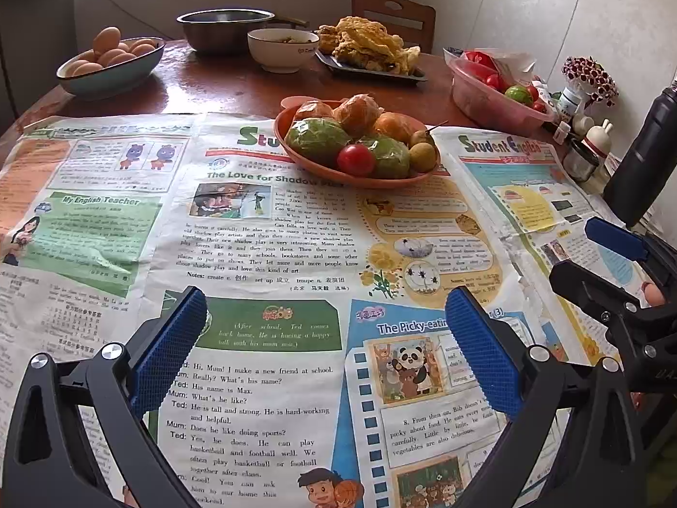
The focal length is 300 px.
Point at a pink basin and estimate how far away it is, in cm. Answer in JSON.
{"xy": [494, 105], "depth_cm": 37.5}
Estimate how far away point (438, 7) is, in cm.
104.3
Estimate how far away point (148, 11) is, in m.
0.82
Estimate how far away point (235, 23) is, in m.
0.41
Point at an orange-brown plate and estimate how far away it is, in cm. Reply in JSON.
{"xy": [319, 172], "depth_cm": 22.9}
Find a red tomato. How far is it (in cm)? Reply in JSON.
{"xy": [356, 160], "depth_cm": 22.0}
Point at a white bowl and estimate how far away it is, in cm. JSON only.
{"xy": [284, 47], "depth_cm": 37.6}
